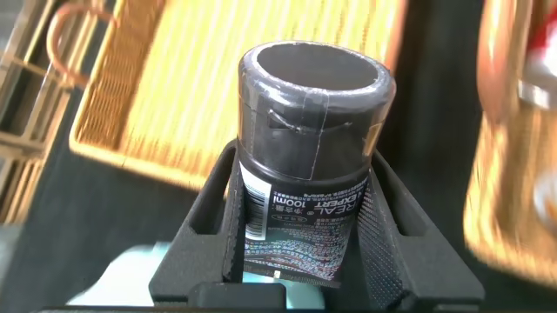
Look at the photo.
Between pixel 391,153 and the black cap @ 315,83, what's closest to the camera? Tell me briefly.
Pretty sure it's the black cap @ 315,83.
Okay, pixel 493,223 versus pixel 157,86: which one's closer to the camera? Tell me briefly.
It's pixel 493,223.
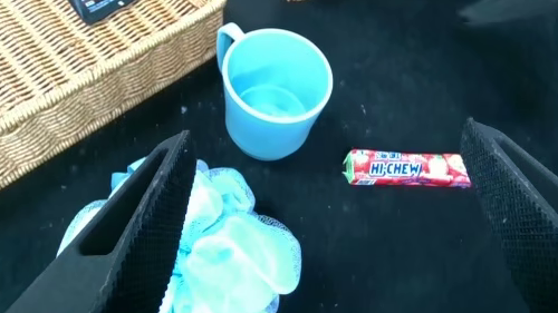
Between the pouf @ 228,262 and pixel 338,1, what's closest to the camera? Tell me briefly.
Pretty sure it's the pouf @ 228,262.
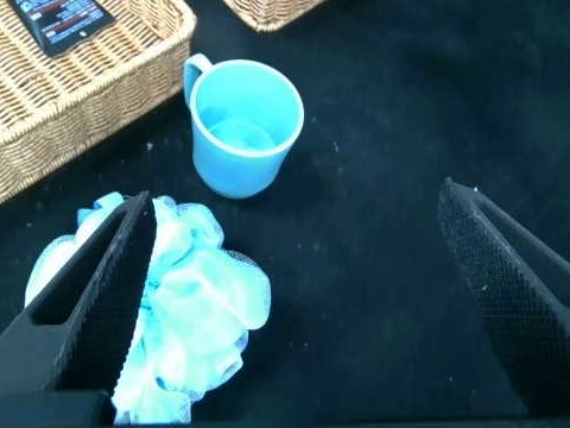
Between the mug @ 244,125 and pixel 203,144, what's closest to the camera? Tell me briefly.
Pretty sure it's pixel 203,144.
